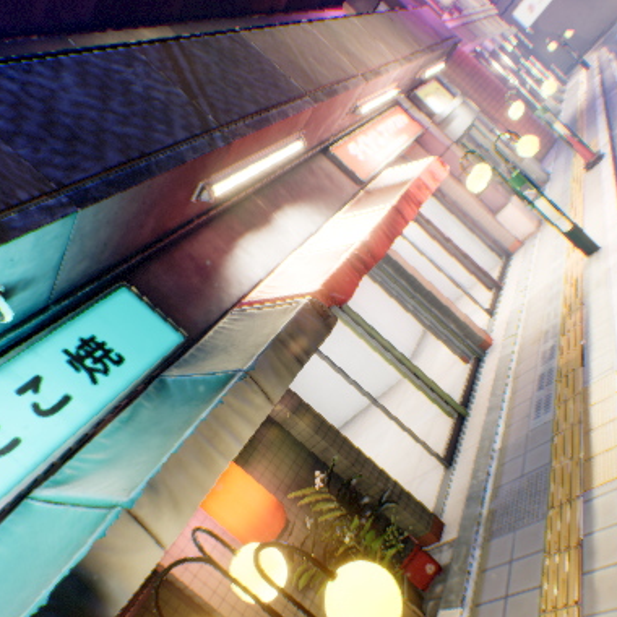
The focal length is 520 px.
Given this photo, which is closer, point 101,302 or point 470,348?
point 101,302

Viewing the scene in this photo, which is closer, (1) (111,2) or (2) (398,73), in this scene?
(1) (111,2)

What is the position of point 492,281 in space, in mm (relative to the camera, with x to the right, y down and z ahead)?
(3618, -457, 10527)

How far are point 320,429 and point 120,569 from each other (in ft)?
9.90

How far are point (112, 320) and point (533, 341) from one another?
568 cm

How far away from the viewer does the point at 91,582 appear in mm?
2309

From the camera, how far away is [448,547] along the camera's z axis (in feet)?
16.7

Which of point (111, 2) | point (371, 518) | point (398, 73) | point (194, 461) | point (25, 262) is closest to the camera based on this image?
point (194, 461)

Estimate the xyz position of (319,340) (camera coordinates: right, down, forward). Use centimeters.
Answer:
(8, 29, 442)

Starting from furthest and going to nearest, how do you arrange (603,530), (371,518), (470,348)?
(470,348), (371,518), (603,530)

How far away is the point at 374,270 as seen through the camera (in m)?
8.44

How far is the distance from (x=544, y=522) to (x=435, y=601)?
1.27 meters

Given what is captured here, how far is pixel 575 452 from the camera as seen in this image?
466cm

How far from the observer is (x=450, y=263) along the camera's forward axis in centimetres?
1295

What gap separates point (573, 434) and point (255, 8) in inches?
392

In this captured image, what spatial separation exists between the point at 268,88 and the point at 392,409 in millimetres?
6637

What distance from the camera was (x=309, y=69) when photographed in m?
7.16

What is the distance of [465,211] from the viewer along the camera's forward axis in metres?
11.9

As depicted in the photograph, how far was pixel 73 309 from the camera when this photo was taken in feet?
13.6

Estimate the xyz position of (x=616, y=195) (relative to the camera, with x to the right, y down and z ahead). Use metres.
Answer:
(5.20, -1.84, 9.31)

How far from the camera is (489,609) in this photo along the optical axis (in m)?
3.94

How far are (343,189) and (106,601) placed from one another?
22.3 feet
